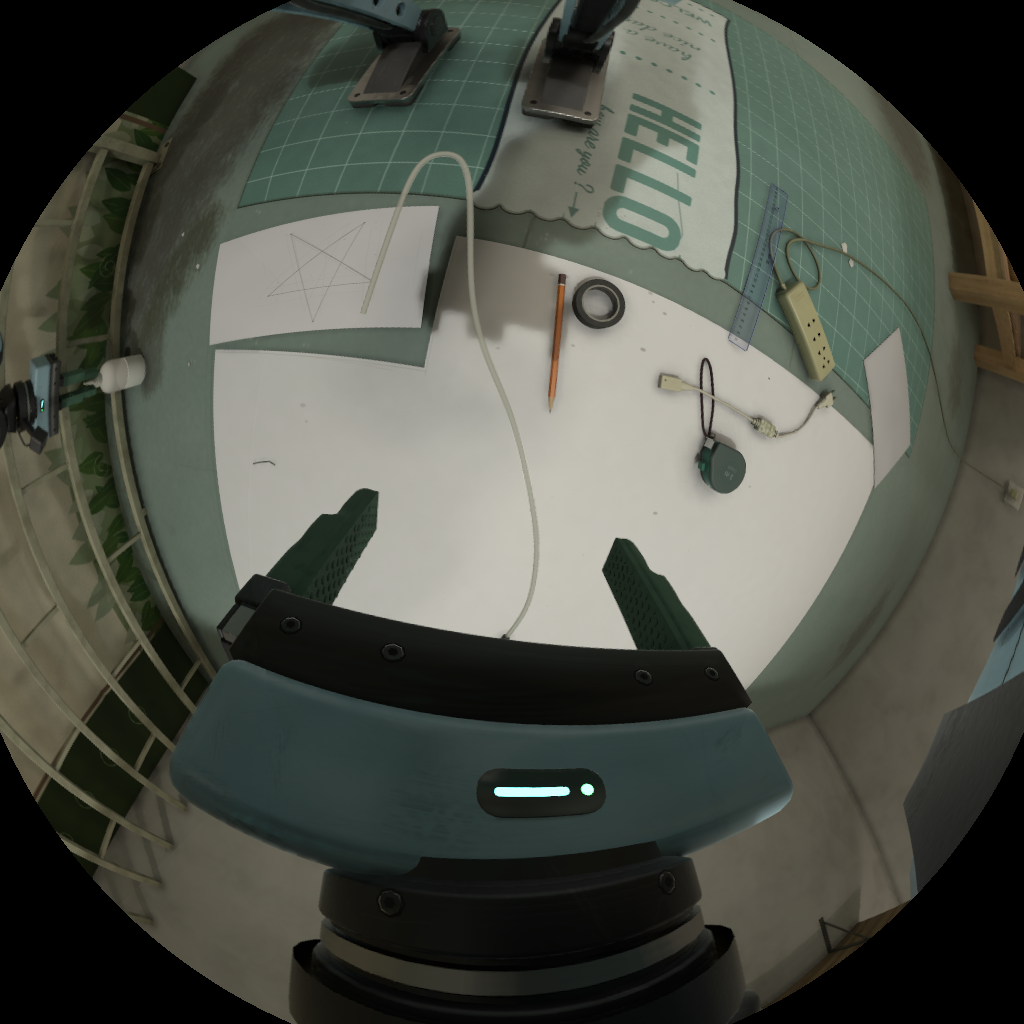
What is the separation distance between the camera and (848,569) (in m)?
0.546

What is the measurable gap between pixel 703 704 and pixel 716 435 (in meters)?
0.438

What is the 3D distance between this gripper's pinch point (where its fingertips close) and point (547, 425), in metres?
0.260

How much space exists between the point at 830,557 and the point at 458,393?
833mm

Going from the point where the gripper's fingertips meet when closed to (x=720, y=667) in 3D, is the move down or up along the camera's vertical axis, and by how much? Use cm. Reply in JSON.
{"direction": "down", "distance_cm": 2.9}

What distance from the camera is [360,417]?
36.6cm

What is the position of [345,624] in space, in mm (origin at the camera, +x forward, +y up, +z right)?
(56, -21, -32)

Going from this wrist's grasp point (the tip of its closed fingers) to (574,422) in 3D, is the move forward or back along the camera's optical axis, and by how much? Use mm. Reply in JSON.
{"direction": "forward", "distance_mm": 230}

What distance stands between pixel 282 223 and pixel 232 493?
398 mm

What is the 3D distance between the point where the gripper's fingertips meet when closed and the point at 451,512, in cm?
28.2

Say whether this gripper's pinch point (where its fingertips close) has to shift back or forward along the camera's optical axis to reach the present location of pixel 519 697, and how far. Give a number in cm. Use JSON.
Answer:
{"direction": "back", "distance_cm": 10.0}

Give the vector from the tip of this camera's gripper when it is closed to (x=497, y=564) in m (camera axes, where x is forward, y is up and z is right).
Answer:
(0.311, -0.063, -0.013)

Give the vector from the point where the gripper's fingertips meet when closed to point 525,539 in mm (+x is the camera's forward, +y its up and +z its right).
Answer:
(295, -27, 25)

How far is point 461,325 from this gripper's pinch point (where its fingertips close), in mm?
282

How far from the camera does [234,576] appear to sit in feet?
1.523

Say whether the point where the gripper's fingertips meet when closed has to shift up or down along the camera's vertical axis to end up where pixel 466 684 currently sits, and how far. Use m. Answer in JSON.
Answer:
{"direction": "down", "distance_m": 0.020}

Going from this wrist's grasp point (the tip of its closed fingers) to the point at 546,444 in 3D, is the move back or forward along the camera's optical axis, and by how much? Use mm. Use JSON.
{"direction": "forward", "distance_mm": 240}

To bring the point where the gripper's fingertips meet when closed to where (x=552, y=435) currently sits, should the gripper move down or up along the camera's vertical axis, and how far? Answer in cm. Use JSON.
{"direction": "up", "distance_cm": 10.0}

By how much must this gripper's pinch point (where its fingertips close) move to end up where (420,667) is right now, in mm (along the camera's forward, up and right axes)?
(-99, -17, -9)

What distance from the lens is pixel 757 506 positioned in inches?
17.49
